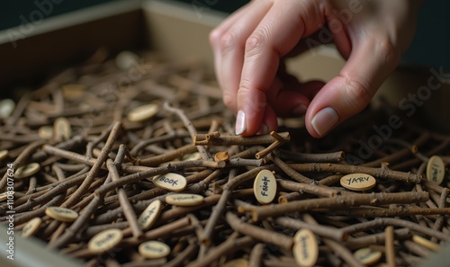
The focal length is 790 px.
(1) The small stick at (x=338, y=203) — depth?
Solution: approx. 444 mm
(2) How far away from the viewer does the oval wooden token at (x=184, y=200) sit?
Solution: approx. 447 mm
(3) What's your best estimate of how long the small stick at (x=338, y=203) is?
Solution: approx. 100 mm
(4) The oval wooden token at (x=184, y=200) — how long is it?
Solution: approx. 21 mm
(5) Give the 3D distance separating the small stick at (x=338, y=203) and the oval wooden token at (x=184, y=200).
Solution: approx. 88 mm
